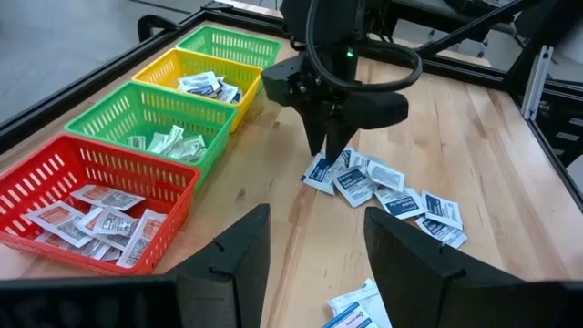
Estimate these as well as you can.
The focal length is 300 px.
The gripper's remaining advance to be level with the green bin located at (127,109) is twenty-eight centimetres.
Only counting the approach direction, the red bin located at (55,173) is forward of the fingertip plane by seventeen centimetres.
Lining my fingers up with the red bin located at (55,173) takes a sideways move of twenty-five centimetres left.
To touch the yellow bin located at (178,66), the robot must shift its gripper twenty centimetres left, five centimetres up and forty centimetres forward.
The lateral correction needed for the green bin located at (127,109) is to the left.
